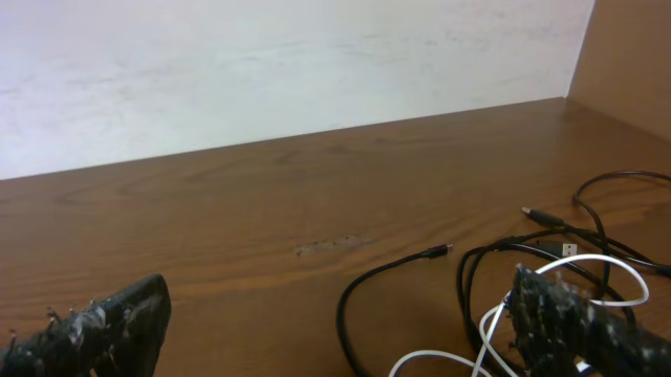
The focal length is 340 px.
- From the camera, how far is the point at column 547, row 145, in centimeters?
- About 51.1 cm
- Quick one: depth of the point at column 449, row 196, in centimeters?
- About 42.1 cm
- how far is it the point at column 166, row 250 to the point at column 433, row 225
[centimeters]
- About 30.1 cm
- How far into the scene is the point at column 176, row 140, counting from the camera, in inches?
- About 22.9 in
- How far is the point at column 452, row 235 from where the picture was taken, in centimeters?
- About 36.1 cm
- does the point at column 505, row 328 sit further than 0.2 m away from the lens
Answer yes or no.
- Yes
